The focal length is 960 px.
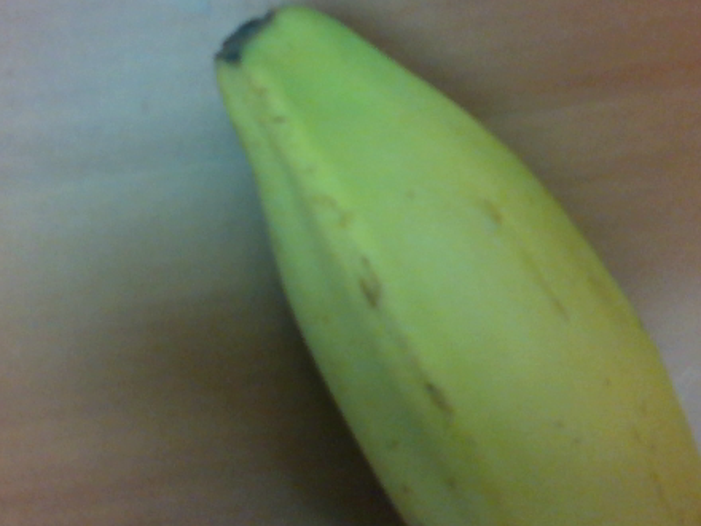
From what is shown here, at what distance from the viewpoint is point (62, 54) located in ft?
0.404

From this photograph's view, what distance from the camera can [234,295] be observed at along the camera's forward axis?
0.132 metres

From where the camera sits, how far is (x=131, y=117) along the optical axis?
4.95 inches

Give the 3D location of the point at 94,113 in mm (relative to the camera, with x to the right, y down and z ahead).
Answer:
(-34, -20, 125)

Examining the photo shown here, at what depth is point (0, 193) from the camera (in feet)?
0.418

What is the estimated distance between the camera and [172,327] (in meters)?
0.133

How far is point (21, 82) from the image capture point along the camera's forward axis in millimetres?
124

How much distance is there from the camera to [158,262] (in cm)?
13.1

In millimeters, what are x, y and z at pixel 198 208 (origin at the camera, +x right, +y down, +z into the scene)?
(-21, -7, 129)

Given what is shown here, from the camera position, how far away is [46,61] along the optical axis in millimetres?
123

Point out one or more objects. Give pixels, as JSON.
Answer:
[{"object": "banana", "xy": [469, 365]}]
